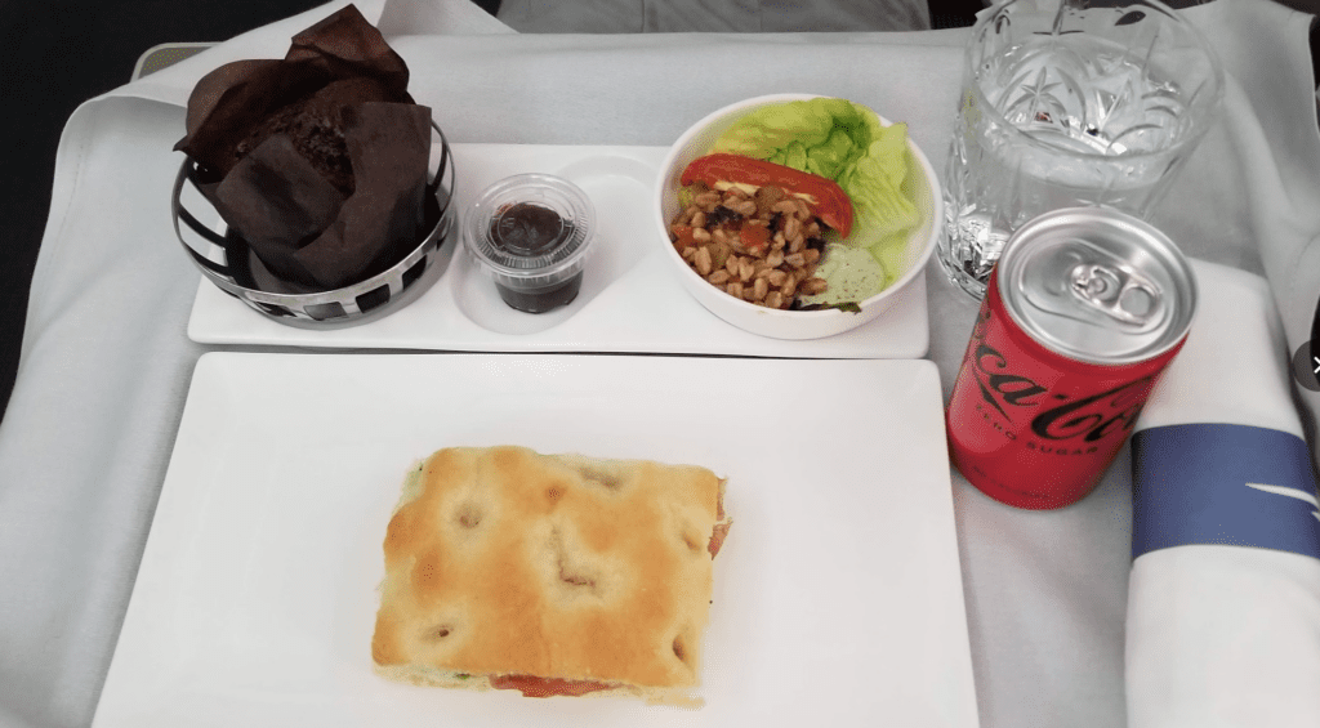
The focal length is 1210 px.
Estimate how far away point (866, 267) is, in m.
0.42
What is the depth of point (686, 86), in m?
0.48
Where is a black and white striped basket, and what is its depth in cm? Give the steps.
Location: (319, 304)
Endpoints: (191, 258), (437, 260)
Size in the image = √((437 − 191)² + (260 − 258)²) = 246 px
Physical size ≈ 8.5 cm
Distance = focal length × physical size ÷ size in the image = 1210 × 8.5 ÷ 246 = 41.8 cm
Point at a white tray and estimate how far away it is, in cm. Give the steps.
Location: (600, 307)
Endpoints: (204, 281), (922, 291)
Size in the image = √((922 − 204)² + (291 − 281)²) = 718 px
Physical size ≈ 25.4 cm
Distance = focal length × physical size ÷ size in the image = 1210 × 25.4 ÷ 718 = 42.8 cm
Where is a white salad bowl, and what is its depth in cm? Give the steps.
Location: (774, 316)
Endpoints: (658, 193), (922, 273)
Size in the image = √((922 − 658)² + (273 − 193)²) = 276 px
Physical size ≈ 9.3 cm
Distance = focal length × physical size ÷ size in the image = 1210 × 9.3 ÷ 276 = 40.8 cm
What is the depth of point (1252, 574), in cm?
33.1
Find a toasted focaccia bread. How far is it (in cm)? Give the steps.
Location: (551, 575)
Endpoints: (384, 580), (712, 567)
Size in the image = √((712 − 384)² + (580 − 567)²) = 328 px
Physical size ≈ 9.6 cm
Distance = focal length × physical size ÷ size in the image = 1210 × 9.6 ÷ 328 = 35.4 cm
